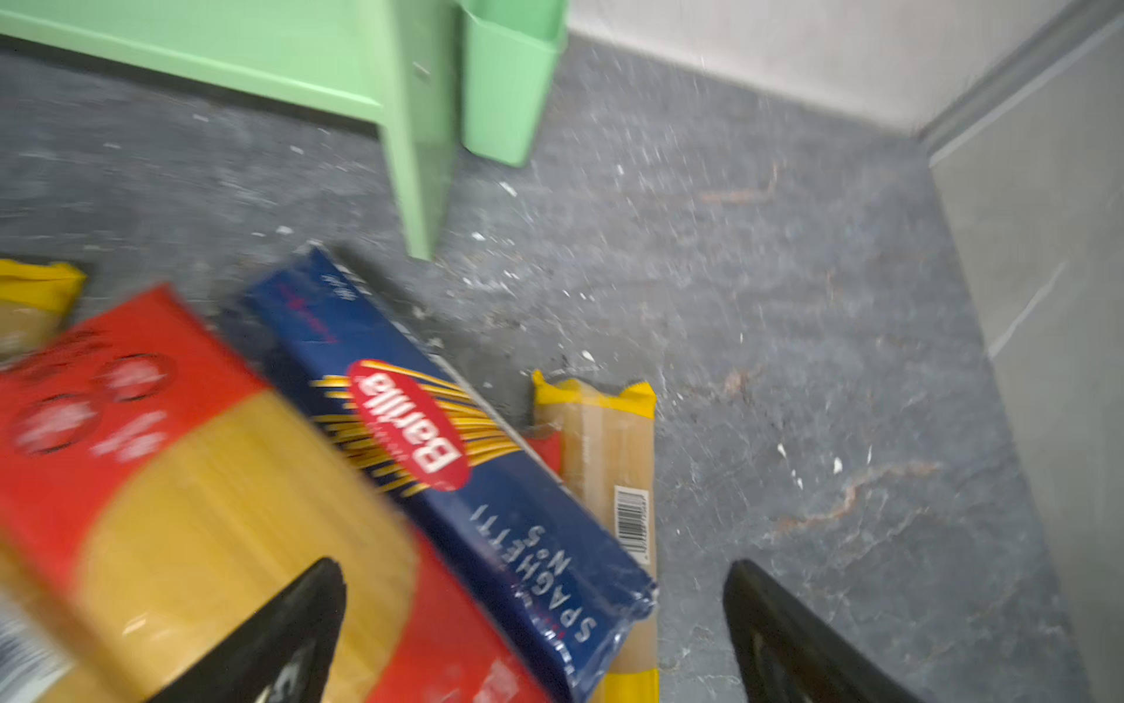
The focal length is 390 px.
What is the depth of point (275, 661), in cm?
6.8
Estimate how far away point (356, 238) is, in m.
0.288
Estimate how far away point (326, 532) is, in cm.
15.5
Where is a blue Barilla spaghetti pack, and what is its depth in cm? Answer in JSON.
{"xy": [548, 572], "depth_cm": 17.8}
